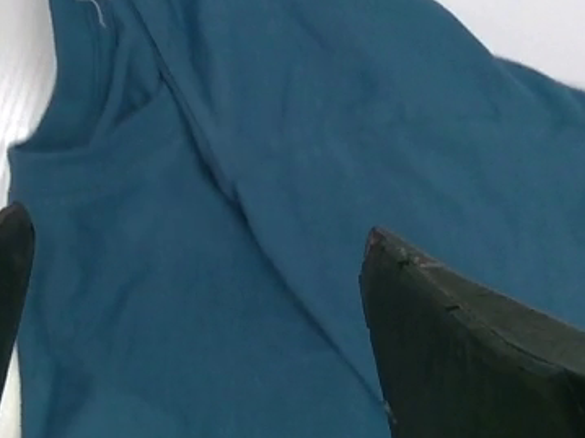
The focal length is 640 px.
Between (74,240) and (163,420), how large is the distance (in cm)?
9.3

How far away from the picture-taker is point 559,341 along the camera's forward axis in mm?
88

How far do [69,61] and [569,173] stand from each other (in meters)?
0.259

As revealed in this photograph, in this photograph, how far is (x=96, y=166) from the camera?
284 mm

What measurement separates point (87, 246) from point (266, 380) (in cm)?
10.5

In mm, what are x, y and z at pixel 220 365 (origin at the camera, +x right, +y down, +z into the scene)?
(-34, 68, 303)

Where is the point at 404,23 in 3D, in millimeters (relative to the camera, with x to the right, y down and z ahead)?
(56, -98, 321)

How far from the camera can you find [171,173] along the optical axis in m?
0.293

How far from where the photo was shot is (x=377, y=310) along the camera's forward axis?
0.459 feet

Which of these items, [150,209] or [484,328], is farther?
[150,209]

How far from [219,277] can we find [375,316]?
16.7 cm

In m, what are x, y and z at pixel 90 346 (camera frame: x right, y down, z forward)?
(-0.093, 0.058, 0.288)

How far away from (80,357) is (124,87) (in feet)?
0.412

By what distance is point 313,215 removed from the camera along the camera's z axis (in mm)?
313

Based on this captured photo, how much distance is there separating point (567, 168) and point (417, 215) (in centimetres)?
8.6

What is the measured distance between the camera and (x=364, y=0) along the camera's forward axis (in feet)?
1.032

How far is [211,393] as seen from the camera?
303 millimetres

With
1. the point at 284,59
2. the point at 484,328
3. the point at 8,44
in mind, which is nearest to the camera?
the point at 484,328

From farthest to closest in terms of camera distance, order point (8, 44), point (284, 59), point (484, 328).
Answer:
point (284, 59) > point (8, 44) > point (484, 328)

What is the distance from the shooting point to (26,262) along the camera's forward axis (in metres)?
0.156

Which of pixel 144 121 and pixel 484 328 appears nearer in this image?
pixel 484 328

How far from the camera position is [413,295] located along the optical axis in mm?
116

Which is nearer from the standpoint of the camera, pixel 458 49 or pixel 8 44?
pixel 8 44
